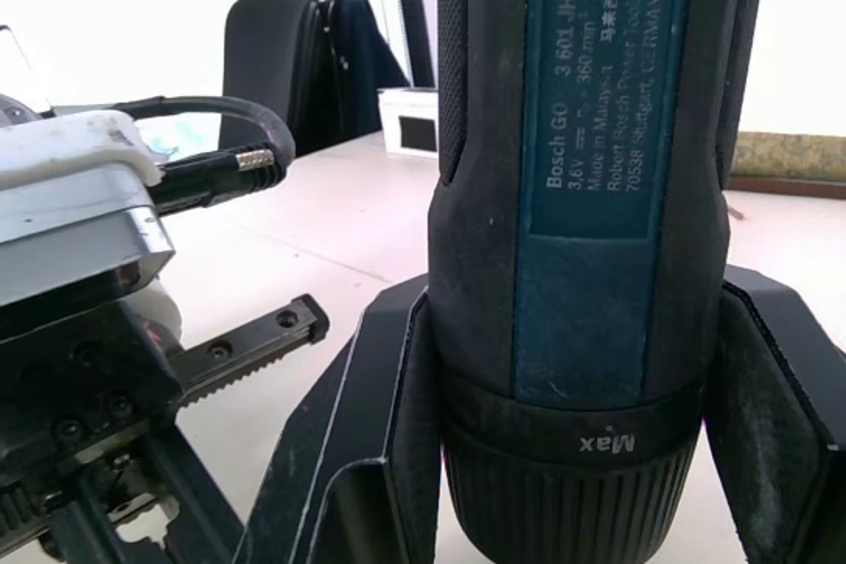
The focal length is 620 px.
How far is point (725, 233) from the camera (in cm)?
7.1
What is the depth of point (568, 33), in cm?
6.0
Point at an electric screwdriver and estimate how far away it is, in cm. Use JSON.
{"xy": [596, 14], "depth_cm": 6.0}
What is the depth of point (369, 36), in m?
0.882
